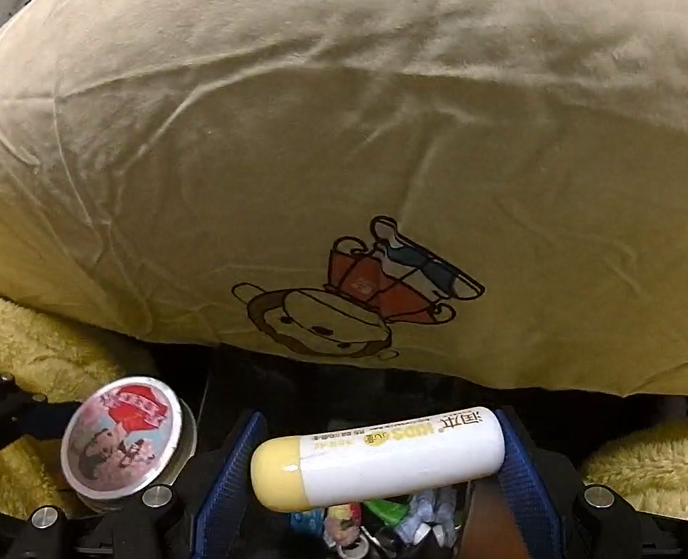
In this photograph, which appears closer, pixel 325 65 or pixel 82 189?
pixel 325 65

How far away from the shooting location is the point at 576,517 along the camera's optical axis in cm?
6.2

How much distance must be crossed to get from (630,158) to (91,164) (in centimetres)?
17.2

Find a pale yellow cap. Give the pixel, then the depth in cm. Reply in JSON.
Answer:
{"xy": [277, 475], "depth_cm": 9.1}

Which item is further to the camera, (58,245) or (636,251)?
(58,245)

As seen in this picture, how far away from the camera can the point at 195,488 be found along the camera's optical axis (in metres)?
0.077

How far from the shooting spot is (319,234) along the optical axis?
0.453ft

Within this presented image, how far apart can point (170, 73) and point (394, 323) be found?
13.0 cm

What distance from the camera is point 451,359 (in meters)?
0.194

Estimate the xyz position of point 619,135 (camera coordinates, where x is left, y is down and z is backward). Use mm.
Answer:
(-63, -35, -76)

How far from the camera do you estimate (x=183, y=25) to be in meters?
0.091

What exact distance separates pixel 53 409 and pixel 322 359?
152 mm

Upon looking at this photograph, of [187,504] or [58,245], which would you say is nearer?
[187,504]

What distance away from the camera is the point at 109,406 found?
6.54 inches

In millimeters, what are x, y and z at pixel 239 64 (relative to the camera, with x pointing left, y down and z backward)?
(28, -56, -94)

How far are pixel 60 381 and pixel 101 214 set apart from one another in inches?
10.03

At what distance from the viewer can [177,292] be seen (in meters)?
0.198

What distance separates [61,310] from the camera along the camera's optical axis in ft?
0.907
